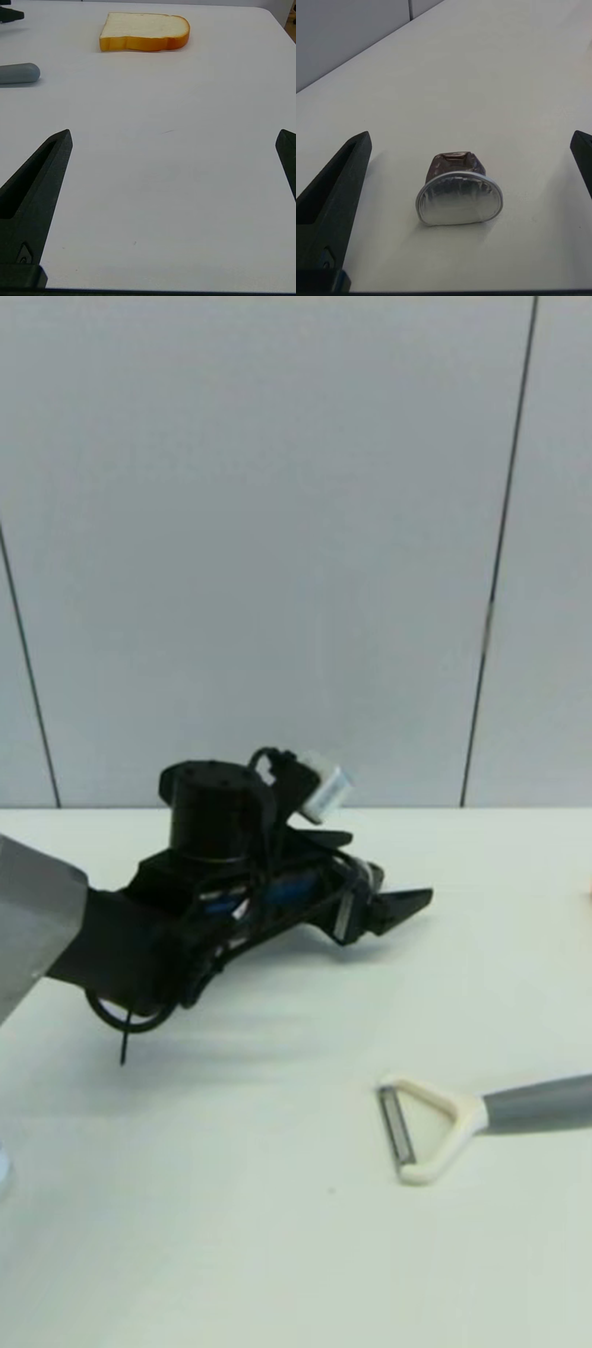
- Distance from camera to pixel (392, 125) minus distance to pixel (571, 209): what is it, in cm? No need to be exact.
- 3 cm
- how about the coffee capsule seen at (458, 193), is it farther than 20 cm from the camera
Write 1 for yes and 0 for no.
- 0
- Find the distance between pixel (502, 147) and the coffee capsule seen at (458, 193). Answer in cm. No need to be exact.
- 6 cm
